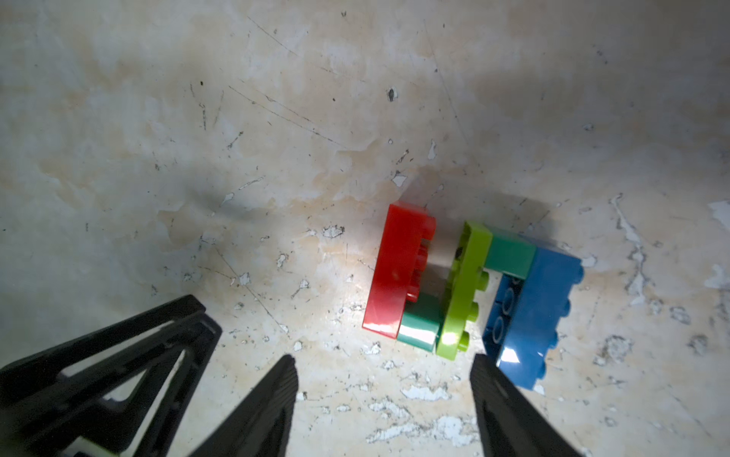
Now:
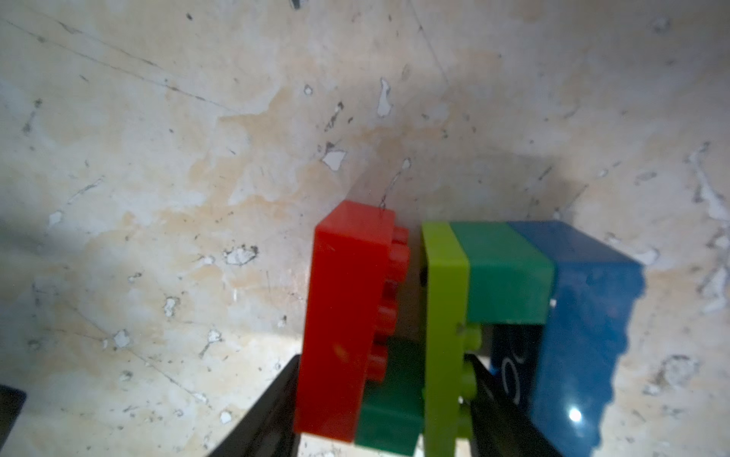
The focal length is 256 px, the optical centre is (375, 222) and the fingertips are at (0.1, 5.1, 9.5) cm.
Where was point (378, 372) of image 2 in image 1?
[413, 296]
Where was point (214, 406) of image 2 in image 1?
[292, 337]
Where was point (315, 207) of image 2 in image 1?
[383, 207]
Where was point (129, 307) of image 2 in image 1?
[255, 258]
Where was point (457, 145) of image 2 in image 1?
[471, 179]
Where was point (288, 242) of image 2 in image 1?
[363, 226]
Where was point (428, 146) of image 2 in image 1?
[454, 178]
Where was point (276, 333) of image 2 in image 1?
[345, 286]
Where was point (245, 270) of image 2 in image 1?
[333, 241]
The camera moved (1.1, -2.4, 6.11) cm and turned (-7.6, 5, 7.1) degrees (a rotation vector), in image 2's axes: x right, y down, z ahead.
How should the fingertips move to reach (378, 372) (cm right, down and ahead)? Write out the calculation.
Match in image 1: (413, 296)
Lens distortion: small
Corrected for the turn = (413, 296) rotated by (7.6, -5, -7.1) degrees = (396, 256)
Shift in y = 256 - 372 = -116 px
Pixels from centre = 256 - 222 = 34 px
Depth = (focal length × move down - pixels from centre × move ahead) / shift = (256 × (-2.4) - 34 × 6.11) / (-116) = (-614.4 - 207.74) / (-116) = -822.14 / (-116) = 7.1 cm
Right of the camera ≈ 0.1 cm
Down from the camera ≈ 3.9 cm
From the fingertips = (right, down, depth) - fingertips = (0.1, 3.9, 7.1) - (0.1, 5.1, 9.5) = (0.0, -1.2, -2.4) cm
Between the fingers? no
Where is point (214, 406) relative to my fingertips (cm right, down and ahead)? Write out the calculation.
Match in image 1: (292, 337)
Lens distortion: small
Corrected for the turn = (292, 337) rotated by (7.6, -5, -7.1) degrees = (284, 311)
Shift in y = 311 - 406 = -95 px
Pixels from centre = 311 - 222 = 89 px
Depth = (focal length × move down - pixels from centre × move ahead) / shift = (256 × (-2.4) - 89 × 6.11) / (-95) = (-614.4 - 543.79) / (-95) = -1158.19 / (-95) = 12.2 cm
Right of the camera ≈ -7.7 cm
Down from the camera ≈ 8.2 cm
From the fingertips = (right, down, depth) - fingertips = (-7.7, 8.2, 12.2) - (0.1, 5.1, 9.5) = (-7.8, 3.1, 2.7) cm
Between the fingers? no
